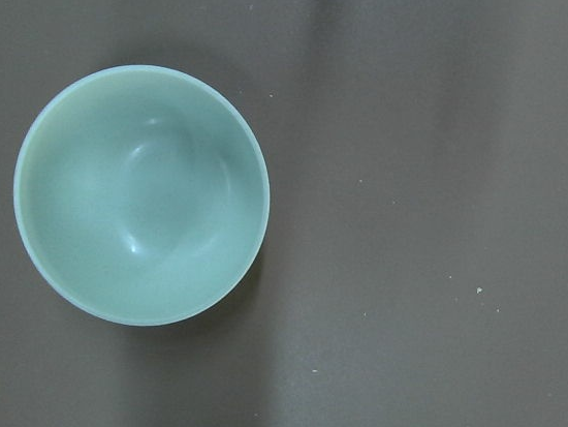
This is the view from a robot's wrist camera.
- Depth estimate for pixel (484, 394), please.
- Somewhere near 30.1 centimetres.
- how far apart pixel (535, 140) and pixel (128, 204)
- Just about 25.5 centimetres.
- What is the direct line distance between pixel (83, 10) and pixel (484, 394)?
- I get 34.9 centimetres.
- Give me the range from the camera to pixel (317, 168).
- That's 29.8 centimetres.
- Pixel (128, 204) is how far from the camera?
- Maybe 30.4 centimetres.
